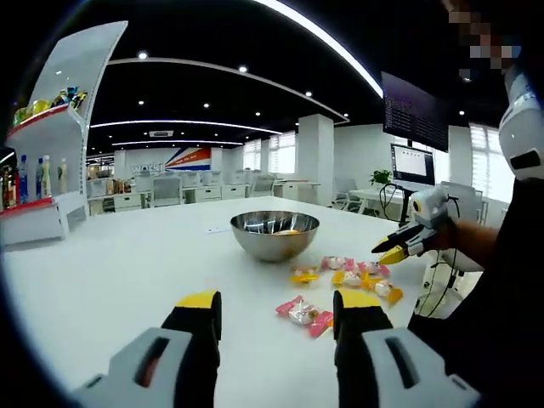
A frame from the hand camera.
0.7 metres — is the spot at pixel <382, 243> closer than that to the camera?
Yes.
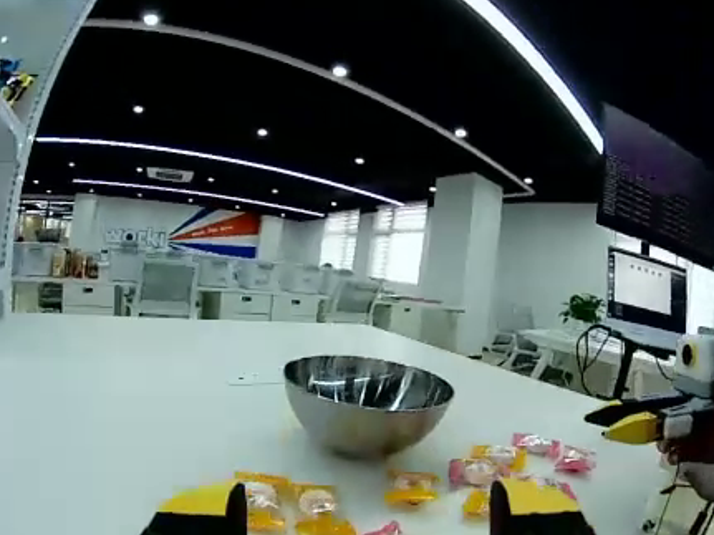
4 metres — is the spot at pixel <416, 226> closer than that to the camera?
No.
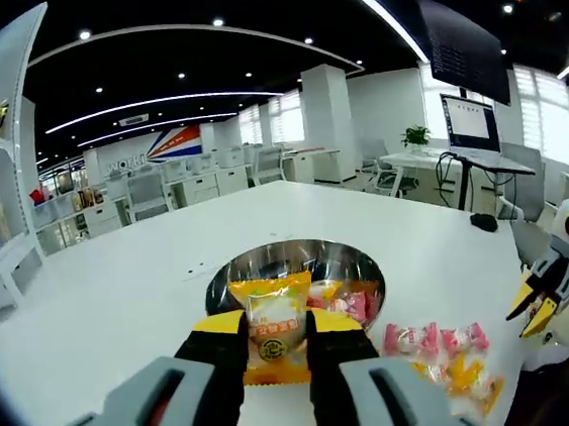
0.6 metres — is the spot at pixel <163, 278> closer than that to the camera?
Yes.
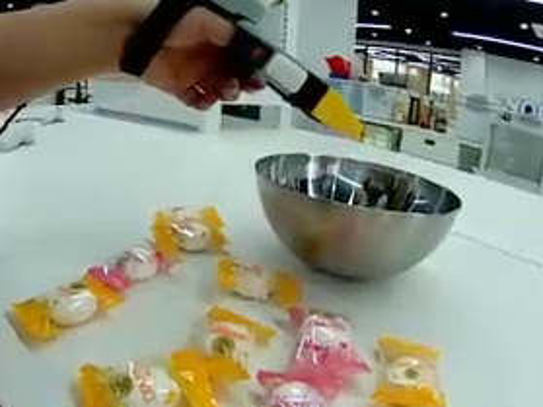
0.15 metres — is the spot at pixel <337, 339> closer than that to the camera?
No.
